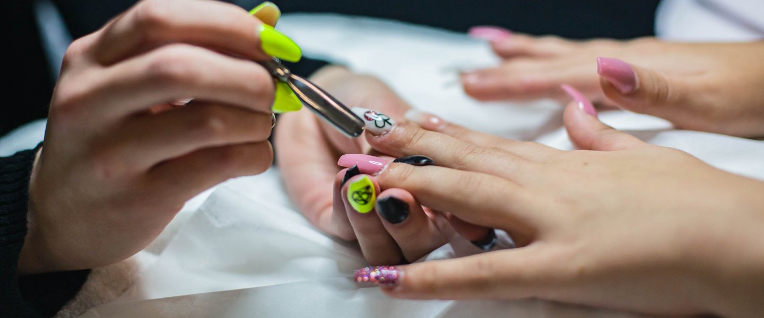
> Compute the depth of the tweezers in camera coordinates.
About 11.0 inches.
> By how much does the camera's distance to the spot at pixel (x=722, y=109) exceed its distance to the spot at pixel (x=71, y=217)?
About 3.1 inches.
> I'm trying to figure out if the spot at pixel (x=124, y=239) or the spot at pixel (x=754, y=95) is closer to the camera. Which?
The spot at pixel (x=124, y=239).
